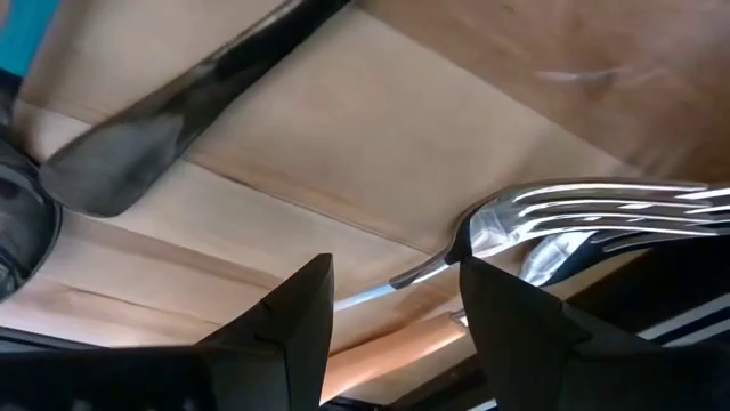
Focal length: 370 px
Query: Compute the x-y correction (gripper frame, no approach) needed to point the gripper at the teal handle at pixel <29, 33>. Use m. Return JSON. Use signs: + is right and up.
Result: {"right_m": -0.076, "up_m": 0.062}
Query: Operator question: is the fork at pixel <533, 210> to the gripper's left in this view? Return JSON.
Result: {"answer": false}
